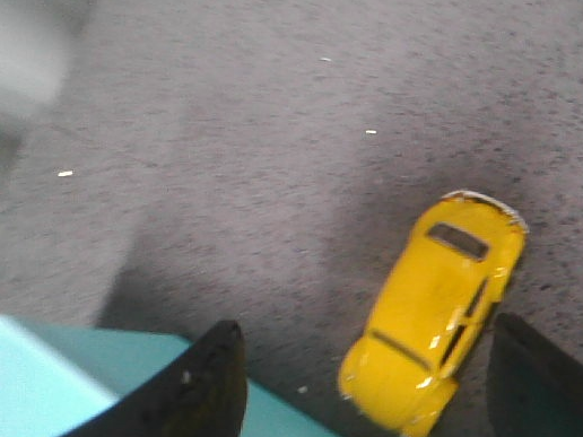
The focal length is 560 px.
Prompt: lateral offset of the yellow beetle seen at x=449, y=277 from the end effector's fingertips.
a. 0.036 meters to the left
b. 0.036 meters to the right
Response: b

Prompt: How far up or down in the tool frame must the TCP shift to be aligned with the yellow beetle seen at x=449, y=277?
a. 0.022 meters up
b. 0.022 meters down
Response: b

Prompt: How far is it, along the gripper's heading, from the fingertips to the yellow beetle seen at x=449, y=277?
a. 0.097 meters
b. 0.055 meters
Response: a

